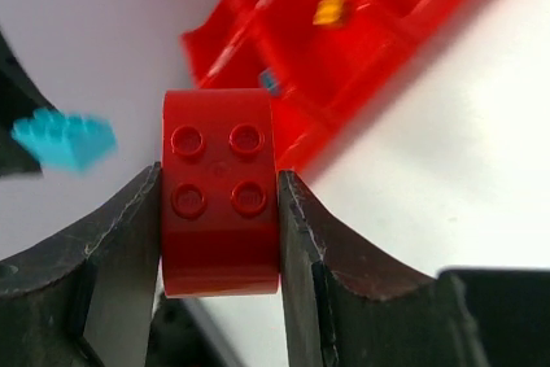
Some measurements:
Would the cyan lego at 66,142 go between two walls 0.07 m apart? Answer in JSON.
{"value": true}
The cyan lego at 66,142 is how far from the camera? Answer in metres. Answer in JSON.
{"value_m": 0.290}
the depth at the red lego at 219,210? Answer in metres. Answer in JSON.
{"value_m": 0.136}
